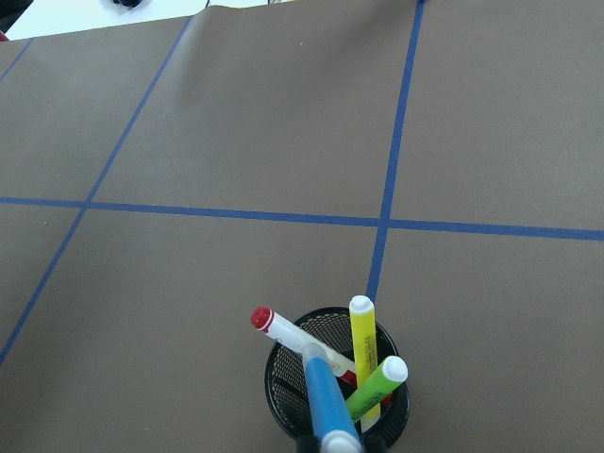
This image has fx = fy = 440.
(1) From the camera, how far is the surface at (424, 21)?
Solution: 598 mm.
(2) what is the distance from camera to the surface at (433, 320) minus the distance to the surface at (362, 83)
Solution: -177 mm.
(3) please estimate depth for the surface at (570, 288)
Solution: 377 mm.
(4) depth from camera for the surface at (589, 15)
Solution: 521 mm.
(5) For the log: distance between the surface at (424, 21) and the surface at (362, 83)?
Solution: 131 mm.
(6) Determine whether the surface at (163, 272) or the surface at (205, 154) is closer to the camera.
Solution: The surface at (163, 272).
